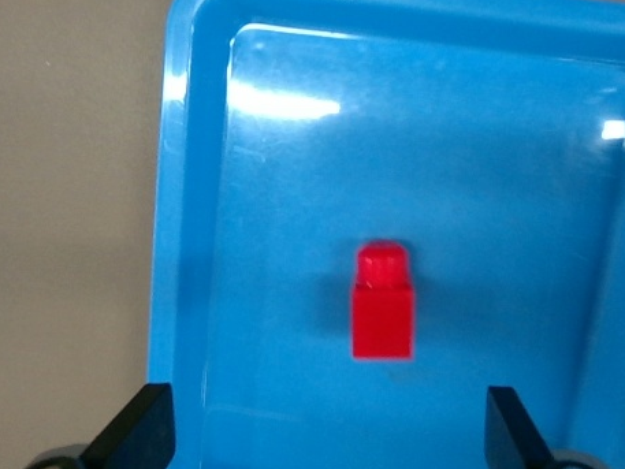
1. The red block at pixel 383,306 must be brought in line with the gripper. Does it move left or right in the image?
left
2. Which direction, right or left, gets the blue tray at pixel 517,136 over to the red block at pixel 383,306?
left
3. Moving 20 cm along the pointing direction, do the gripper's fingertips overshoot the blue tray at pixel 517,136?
yes
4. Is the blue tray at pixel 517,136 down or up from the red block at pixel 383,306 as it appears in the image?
up
